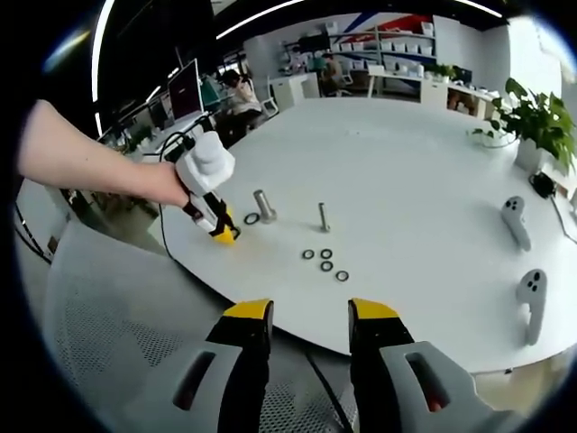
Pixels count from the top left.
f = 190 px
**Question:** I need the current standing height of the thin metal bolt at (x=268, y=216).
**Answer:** Its top is 6.4 centimeters up.

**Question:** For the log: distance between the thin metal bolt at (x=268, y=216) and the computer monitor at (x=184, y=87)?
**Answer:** Approximately 73.8 centimeters.

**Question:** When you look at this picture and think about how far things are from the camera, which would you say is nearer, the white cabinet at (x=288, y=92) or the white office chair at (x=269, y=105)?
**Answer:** Pretty sure it's the white office chair.

